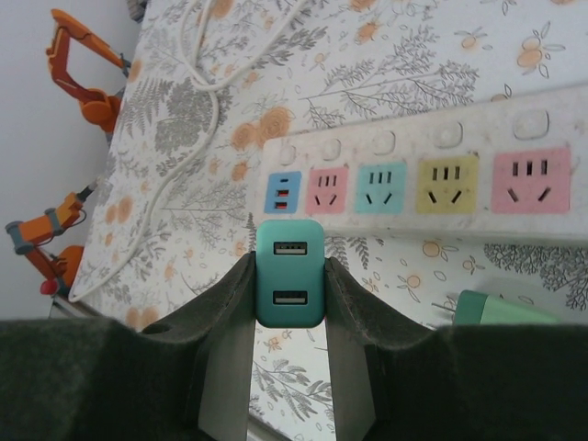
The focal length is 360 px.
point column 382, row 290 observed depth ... 25 centimeters.
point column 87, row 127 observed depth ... 63 centimeters.
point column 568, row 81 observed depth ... 21 centimeters.
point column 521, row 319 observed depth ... 18 centimeters.
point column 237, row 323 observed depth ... 8 centimeters.
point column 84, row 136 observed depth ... 62 centimeters.
